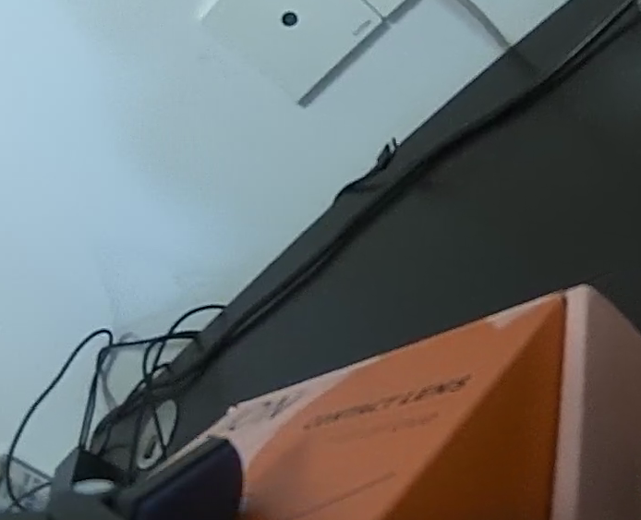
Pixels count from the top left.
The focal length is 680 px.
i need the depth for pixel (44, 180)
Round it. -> about 52 centimeters
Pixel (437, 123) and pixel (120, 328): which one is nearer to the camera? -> pixel (437, 123)
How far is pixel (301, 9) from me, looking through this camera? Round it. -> about 43 centimeters
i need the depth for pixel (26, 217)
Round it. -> about 54 centimeters
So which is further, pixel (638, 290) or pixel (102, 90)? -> pixel (102, 90)
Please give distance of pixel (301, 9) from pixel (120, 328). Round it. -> about 33 centimeters
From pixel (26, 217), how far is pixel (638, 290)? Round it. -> about 49 centimeters
